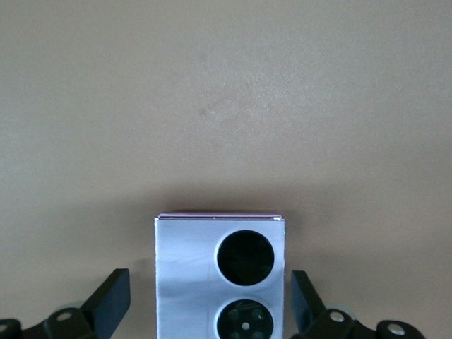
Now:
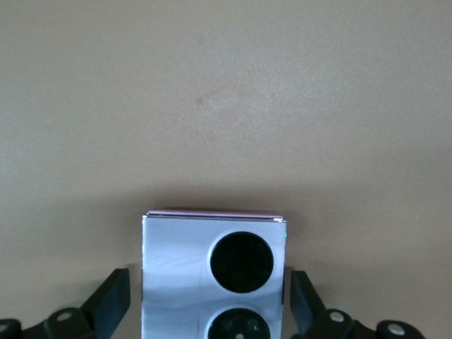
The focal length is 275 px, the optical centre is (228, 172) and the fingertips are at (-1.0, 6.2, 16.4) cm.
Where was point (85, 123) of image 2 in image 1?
[99, 135]
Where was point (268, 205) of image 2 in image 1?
[268, 205]
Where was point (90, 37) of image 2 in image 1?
[101, 57]
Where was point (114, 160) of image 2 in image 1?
[126, 169]
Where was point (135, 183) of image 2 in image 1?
[146, 189]
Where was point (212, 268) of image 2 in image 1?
[219, 264]
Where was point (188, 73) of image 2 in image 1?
[192, 87]
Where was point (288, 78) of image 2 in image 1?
[283, 89]
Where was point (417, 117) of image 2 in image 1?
[403, 120]
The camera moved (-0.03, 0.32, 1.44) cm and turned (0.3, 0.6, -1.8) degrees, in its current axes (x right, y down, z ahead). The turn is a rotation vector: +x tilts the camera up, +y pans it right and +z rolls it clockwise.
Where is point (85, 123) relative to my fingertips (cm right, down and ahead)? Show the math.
Same point in image 1: (99, 135)
Lens distortion: small
Corrected for the turn = (99, 135) rotated by (-0.3, -0.6, 1.8) degrees = (97, 132)
Disparity in x = 97 − 85 = 12 px
Pixels from centre = 97 − 228 = -131 px
Depth = (focal length × move right − pixels from centre × move ahead) / disparity = (275 × (-0.03) − (-131) × 1.44) / 12 = (-8.25 − (-188.64)) / 12 = 180.39 / 12 = 15.0 cm
Right of the camera = (x − centre x) × depth / focal length = (85 − 228) × 15.0 / 275 = -7.8 cm
Down from the camera = (y − centre y) × depth / focal length = (123 − 172) × 15.0 / 275 = -2.7 cm
Offset = (right, down, depth) − fingertips = (-7.8, -2.7, 15.0) − (-1.0, 6.2, 16.4) = (-6.8, -8.9, -1.4) cm
Would the fingertips close on that exact spot? no
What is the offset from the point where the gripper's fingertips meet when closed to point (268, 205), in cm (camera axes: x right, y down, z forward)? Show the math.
Same point in image 1: (268, 205)
Lens distortion: small
Corrected for the turn = (268, 205) rotated by (-0.3, -0.6, 1.8) degrees = (264, 208)
Disparity in x = 264 − 268 = -4 px, too small to triangulate
Depth by eye ≈ 15.4 cm
Right of the camera = (x − centre x) × depth / focal length = (268 − 228) × 15.4 / 275 = 2.2 cm
Down from the camera = (y − centre y) × depth / focal length = (205 − 172) × 15.4 / 275 = 1.8 cm
Offset = (right, down, depth) − fingertips = (2.2, 1.8, 15.4) − (-1.0, 6.2, 16.4) = (3.2, -4.4, -1.0) cm
Would the fingertips close on that exact spot? no
